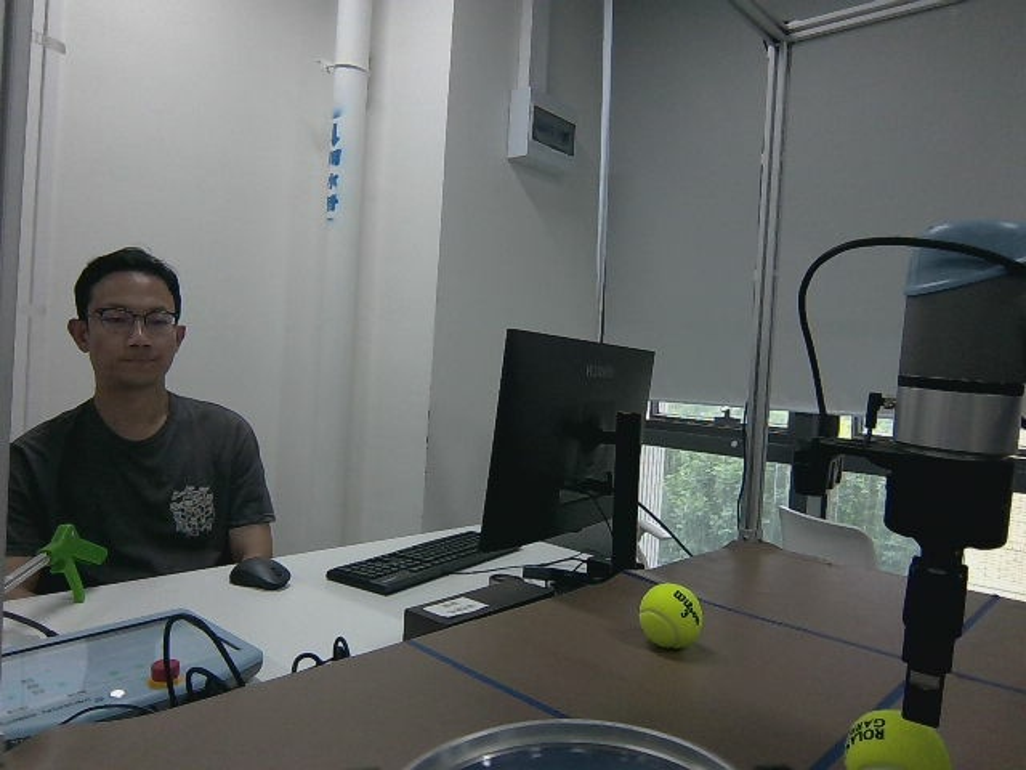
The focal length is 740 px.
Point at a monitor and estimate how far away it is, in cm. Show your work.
Pixel: (565, 389)
Edges: (558, 535), (579, 340)
Size in pixels = √((579 - 558)² + (535 - 340)²) = 196 px
Physical size ≈ 31.5 cm
Depth = focal length · physical size / size in pixels = 740 · 31.5 / 196 = 118.9 cm
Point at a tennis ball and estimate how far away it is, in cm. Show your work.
Pixel: (670, 616)
Edges: (670, 584), (670, 648)
Size in pixels = 648 - 584 = 64 px
Physical size ≈ 6.7 cm
Depth = focal length · physical size / size in pixels = 740 · 6.7 / 64 = 77.5 cm
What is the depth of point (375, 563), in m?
1.365
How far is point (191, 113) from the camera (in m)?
2.295
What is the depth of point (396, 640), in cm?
104.0
